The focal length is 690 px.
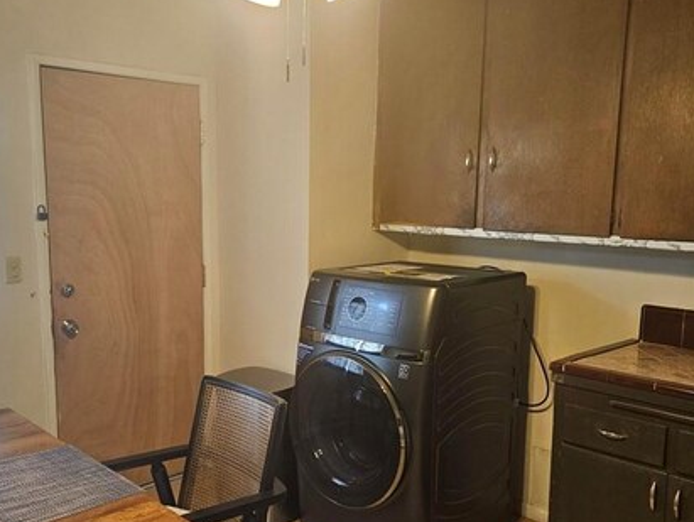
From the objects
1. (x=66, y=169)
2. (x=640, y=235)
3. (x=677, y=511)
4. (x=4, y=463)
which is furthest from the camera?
(x=66, y=169)

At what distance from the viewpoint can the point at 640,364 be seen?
2.26 meters

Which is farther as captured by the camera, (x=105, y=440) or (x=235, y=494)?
(x=105, y=440)

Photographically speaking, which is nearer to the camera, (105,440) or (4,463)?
(4,463)

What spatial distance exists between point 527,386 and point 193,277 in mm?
1674

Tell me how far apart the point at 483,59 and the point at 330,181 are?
2.58ft

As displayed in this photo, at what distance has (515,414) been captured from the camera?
292cm

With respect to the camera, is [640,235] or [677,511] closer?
[677,511]

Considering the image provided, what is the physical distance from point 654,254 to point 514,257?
587mm

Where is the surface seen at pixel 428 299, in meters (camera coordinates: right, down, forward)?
(0.27, 0.13, 2.35)

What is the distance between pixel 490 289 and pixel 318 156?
94 centimetres

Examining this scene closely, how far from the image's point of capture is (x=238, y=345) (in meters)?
3.45

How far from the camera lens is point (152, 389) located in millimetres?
3298

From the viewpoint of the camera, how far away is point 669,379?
2073mm

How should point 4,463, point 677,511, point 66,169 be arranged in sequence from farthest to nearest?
point 66,169, point 677,511, point 4,463

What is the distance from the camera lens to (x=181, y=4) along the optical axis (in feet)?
10.8

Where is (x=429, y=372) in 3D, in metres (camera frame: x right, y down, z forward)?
(0.28, 0.38, 2.33)

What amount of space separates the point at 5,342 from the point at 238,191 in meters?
1.25

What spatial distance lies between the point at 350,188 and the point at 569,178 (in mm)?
958

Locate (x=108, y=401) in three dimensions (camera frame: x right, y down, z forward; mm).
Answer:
(-1122, 660, 3151)

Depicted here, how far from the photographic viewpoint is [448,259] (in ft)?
10.7

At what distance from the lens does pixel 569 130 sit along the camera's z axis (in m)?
2.55

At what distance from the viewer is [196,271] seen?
343 centimetres
